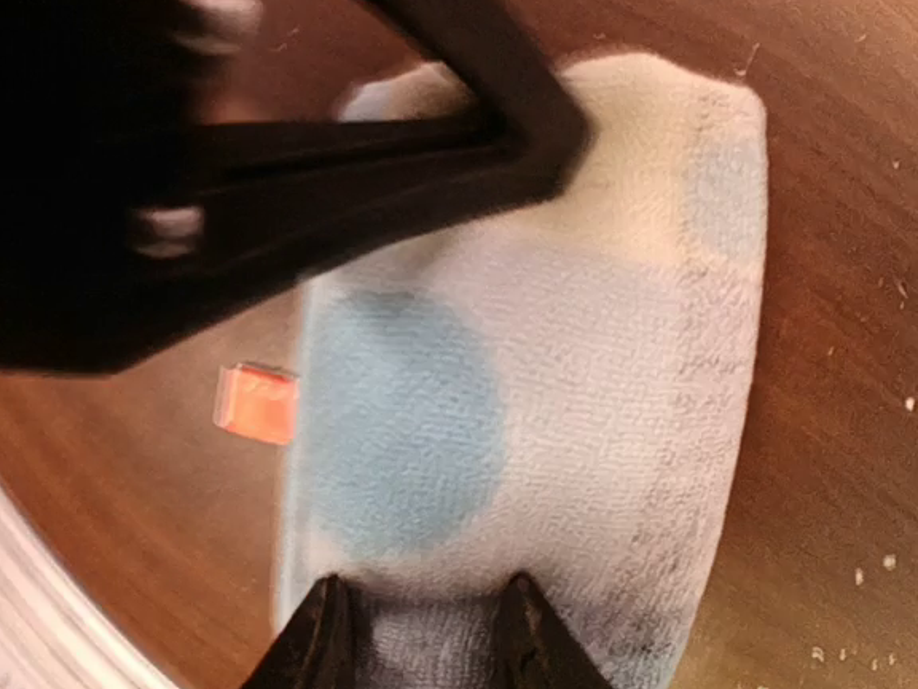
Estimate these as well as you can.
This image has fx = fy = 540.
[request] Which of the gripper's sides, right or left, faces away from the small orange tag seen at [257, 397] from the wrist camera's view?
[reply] right
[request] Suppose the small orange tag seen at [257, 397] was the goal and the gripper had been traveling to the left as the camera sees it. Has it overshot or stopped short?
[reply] stopped short
